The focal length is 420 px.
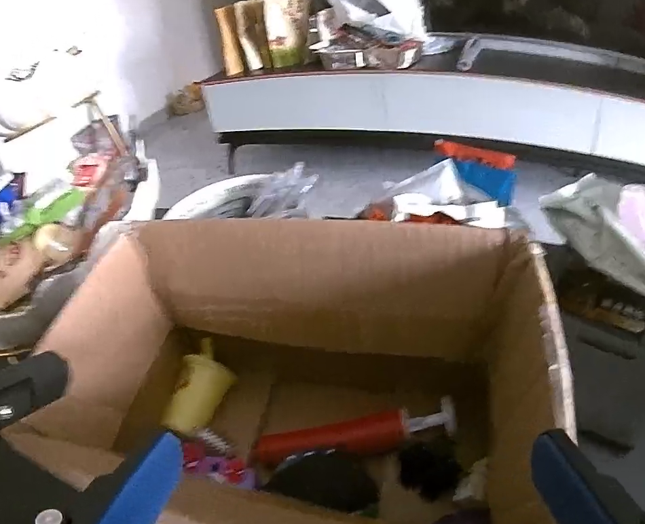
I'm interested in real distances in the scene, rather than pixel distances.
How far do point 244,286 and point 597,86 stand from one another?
3.955 ft

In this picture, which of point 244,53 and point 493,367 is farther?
point 244,53

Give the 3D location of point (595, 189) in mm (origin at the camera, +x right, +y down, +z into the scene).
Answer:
(230, -69, 299)

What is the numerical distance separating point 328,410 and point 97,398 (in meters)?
0.16

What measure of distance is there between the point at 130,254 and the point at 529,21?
1405 mm

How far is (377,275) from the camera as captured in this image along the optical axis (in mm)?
206

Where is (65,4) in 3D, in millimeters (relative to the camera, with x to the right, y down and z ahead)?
(-1442, -1461, 1656)

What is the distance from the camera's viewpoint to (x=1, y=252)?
30.8 centimetres

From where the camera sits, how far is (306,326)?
23.1 centimetres

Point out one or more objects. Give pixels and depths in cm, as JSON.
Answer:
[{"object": "yellow cup", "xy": [195, 396], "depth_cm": 27.0}, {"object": "open cardboard box", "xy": [341, 271], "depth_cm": 21.1}, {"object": "purple grape toy", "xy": [466, 522], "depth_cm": 19.4}, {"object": "red hand pump", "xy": [341, 436], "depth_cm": 24.1}]

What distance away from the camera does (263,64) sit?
136.7 cm

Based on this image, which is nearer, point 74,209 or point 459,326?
point 459,326

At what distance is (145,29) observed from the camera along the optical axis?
2.27 meters

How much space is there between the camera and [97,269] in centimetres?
21.7

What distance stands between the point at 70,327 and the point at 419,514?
0.742 ft

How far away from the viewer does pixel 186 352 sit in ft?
0.93

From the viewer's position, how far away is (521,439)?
5.42 inches

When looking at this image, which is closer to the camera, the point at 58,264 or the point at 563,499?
the point at 563,499
